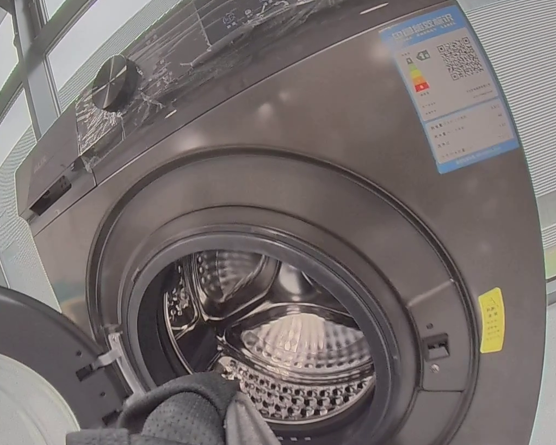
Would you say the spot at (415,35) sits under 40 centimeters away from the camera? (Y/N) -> Y.
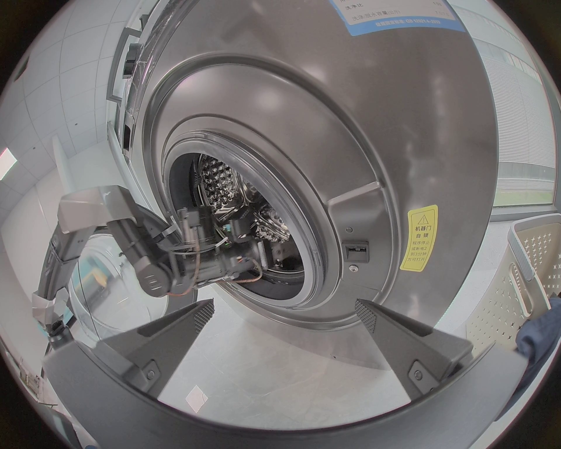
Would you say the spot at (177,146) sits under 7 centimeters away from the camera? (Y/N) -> N.
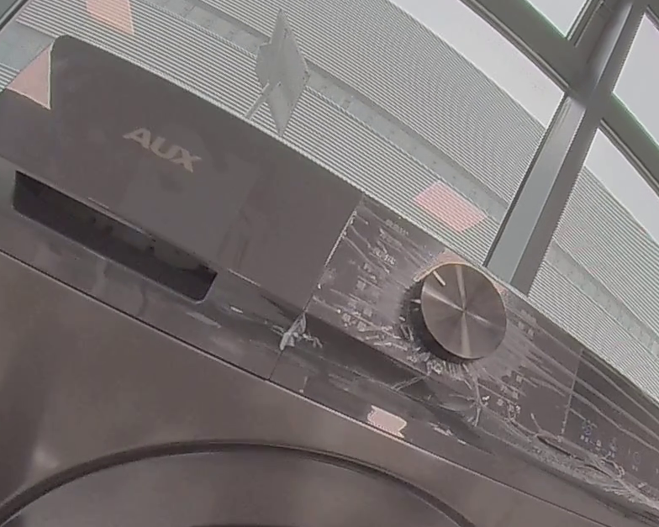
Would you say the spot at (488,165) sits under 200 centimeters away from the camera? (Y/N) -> Y.
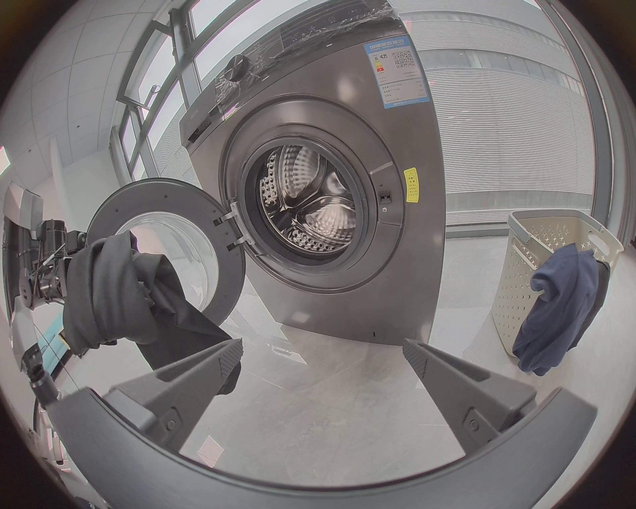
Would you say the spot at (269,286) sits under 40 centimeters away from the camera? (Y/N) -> N.
